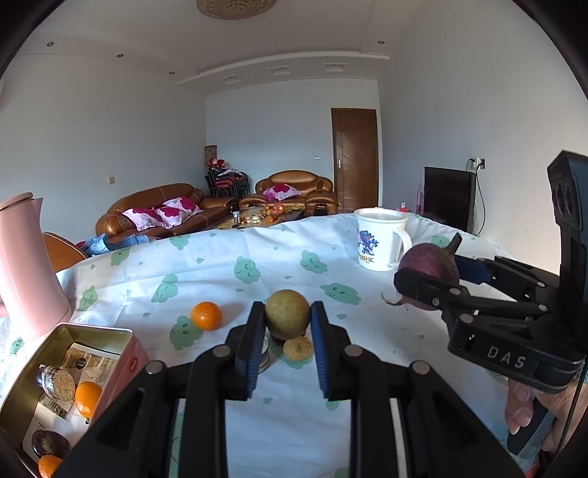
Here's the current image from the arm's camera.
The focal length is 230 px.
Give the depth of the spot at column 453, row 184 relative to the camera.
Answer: Depth: 1203 millimetres.
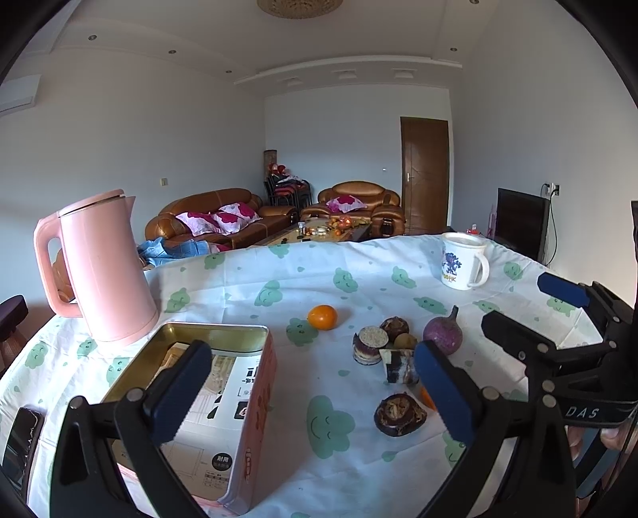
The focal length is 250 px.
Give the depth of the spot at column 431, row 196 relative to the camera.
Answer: Depth: 3847 millimetres.
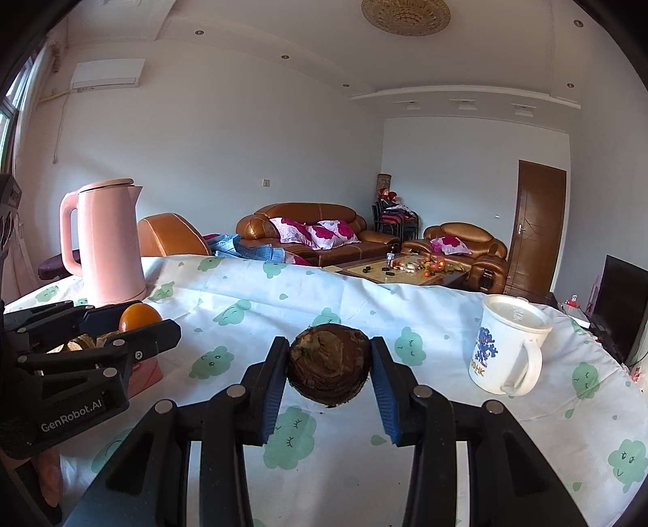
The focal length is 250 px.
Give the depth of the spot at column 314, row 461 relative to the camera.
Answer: Depth: 153 millimetres.
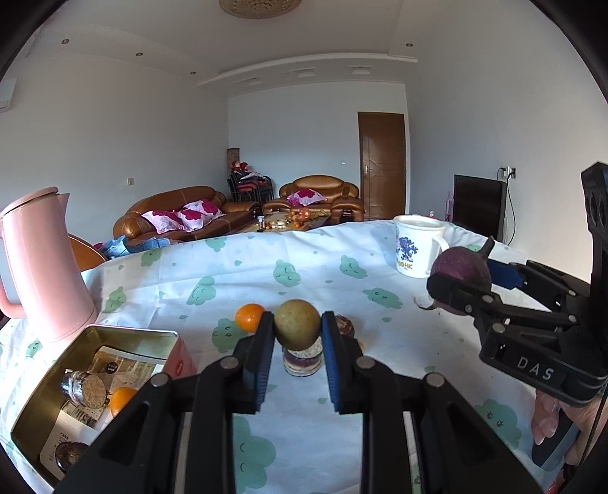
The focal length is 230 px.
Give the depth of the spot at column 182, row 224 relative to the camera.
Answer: Depth: 2323 millimetres.
